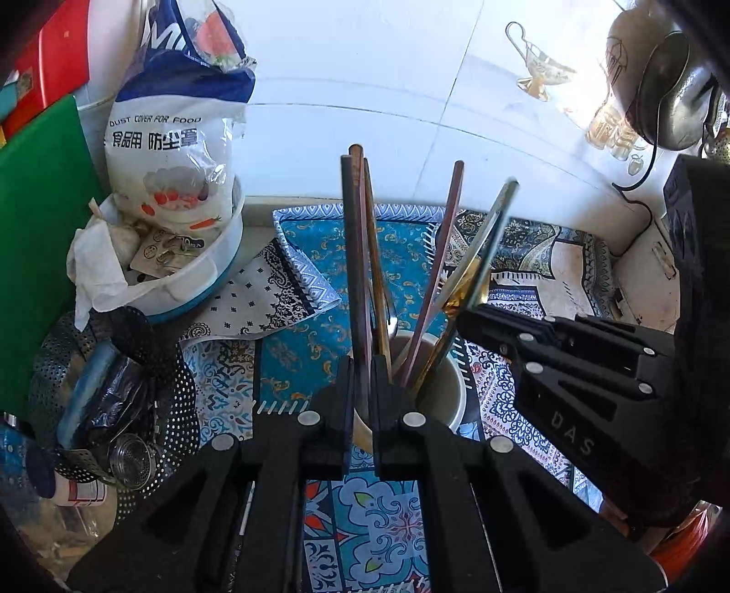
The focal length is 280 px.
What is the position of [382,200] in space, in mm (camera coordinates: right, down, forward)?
(22, -125, 358)

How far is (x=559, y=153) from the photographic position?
0.288m

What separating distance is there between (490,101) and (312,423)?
0.341 metres

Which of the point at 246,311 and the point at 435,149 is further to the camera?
the point at 435,149

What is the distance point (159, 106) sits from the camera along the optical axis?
126mm

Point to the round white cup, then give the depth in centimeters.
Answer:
(450, 392), 18.9 centimeters

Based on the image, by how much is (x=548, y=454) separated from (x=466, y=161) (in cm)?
38.3

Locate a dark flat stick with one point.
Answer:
[356,274]

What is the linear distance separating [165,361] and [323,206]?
0.249 meters

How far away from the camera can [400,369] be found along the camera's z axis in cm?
20.1

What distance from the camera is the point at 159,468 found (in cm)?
15.0

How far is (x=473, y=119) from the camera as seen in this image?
26.0 centimetres

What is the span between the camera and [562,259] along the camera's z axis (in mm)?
440

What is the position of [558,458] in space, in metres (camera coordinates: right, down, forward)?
(0.243, 0.207, 0.246)

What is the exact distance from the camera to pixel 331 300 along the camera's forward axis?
0.936 feet

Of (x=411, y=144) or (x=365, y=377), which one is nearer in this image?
(x=365, y=377)

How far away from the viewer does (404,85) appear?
0.746ft

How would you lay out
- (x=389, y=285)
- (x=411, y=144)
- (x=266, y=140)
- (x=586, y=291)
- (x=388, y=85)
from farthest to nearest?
(x=586, y=291), (x=389, y=285), (x=411, y=144), (x=266, y=140), (x=388, y=85)

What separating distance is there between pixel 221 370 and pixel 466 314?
0.758 ft
